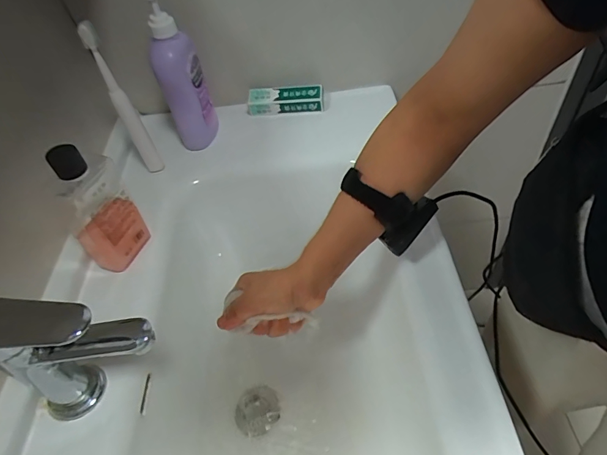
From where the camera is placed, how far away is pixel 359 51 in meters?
0.736

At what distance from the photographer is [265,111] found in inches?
28.81

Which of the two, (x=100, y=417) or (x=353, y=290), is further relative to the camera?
(x=353, y=290)

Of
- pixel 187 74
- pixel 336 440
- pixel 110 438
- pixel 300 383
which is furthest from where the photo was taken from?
pixel 187 74

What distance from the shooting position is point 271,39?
617 millimetres

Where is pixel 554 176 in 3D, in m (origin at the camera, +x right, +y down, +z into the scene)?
(0.259, -0.053, 0.399)

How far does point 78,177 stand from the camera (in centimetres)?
44.3

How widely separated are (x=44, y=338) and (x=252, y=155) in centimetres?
43.2

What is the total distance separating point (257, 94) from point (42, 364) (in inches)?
21.13

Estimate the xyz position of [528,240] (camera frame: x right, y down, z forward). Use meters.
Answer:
(0.241, 0.013, 0.415)

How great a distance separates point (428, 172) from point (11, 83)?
1.794 feet

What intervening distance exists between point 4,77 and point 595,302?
728 millimetres

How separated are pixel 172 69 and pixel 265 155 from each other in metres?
0.188

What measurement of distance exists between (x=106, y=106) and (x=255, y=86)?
0.808 ft

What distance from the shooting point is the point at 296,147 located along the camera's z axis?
0.691 metres

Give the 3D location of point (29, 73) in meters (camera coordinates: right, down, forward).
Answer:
(-0.358, -0.202, 0.543)

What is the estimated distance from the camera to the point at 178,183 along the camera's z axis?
64.9 cm

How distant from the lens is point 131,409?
0.451m

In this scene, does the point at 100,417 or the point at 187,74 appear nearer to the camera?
the point at 100,417

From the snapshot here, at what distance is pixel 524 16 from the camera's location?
22.2 cm

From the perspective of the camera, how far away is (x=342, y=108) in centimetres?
73.1

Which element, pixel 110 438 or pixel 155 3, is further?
pixel 155 3

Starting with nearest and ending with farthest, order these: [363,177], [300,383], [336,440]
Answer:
[363,177]
[336,440]
[300,383]
